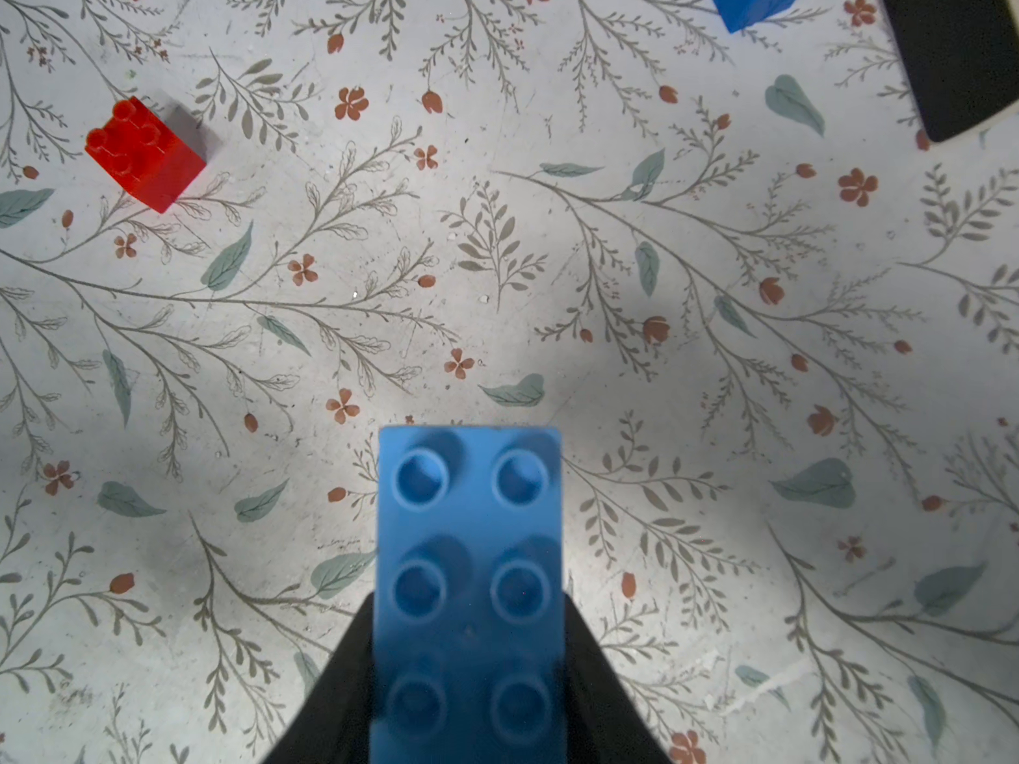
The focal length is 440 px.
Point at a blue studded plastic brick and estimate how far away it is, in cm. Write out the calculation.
Pixel: (468, 572)
Edges: (375, 596), (562, 596)
Apparent size = 562 - 375 = 187 px
Actual size: about 2.8 cm
Depth = focal length * actual size / apparent size = 440 * 2.8 / 187 = 6.6 cm
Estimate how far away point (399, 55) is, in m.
0.211
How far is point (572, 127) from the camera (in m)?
0.204
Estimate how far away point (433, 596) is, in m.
0.066
